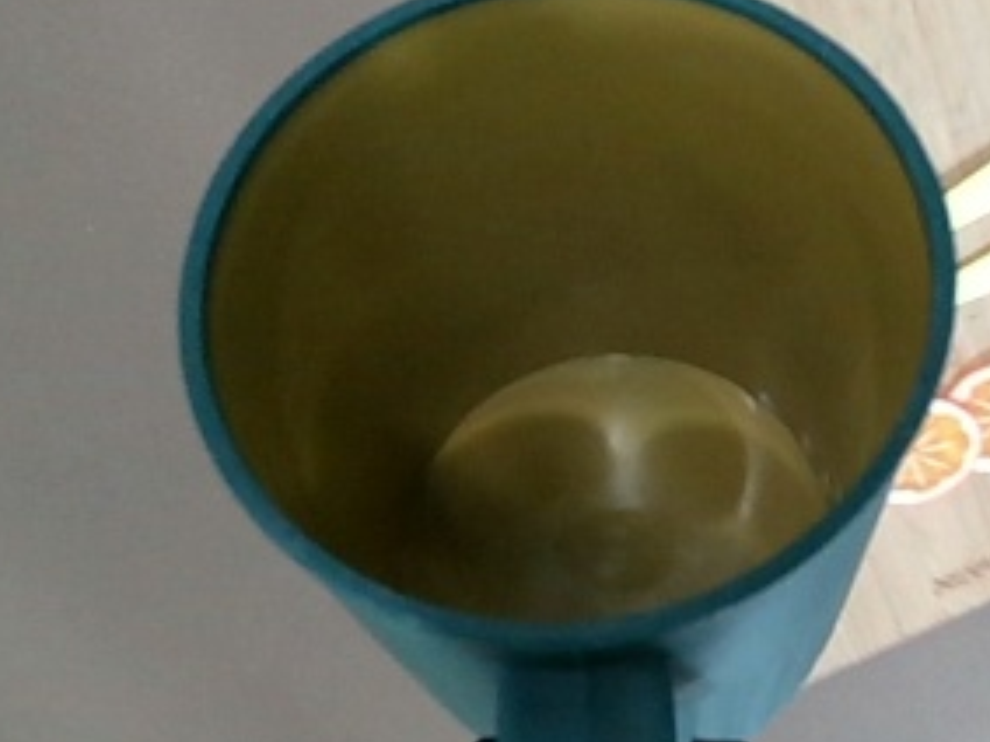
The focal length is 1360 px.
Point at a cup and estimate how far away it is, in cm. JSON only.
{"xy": [561, 344], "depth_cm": 22.4}
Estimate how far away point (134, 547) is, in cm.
54.2
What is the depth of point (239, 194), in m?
0.15
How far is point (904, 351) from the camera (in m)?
0.16
